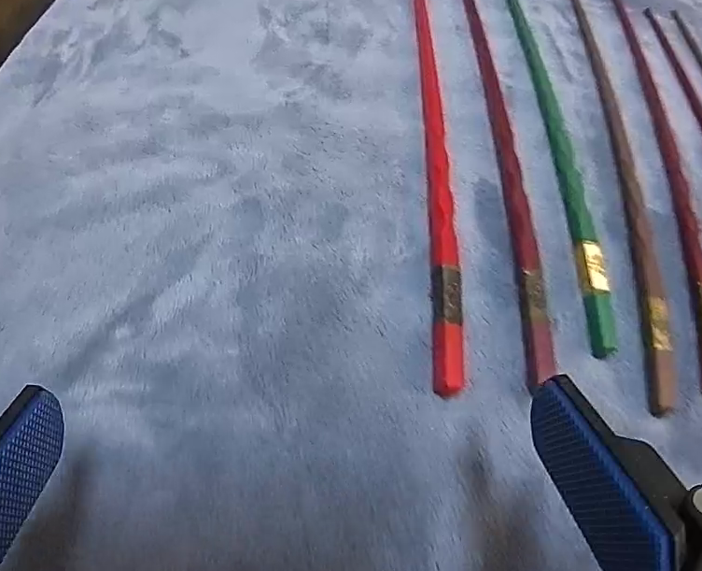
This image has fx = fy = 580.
Q: Estimate the distance from the camera to the blue cloth at (198, 217).
A: 7.2 inches.
Q: Estimate the distance from the camera to the point at (466, 30).
A: 9.6 inches.
Q: Estimate the distance from the camera to the point at (290, 474).
A: 5.7 inches.
Q: Estimate the distance from the camera to the point at (593, 531).
A: 3.5 inches.
Q: Estimate the distance from the camera to the point at (243, 283).
A: 6.8 inches.
Q: Estimate the distance from the camera to the point at (315, 326).
A: 6.5 inches.
Q: At what distance from the camera does the point at (391, 45) appear?
A: It's about 9.3 inches away.
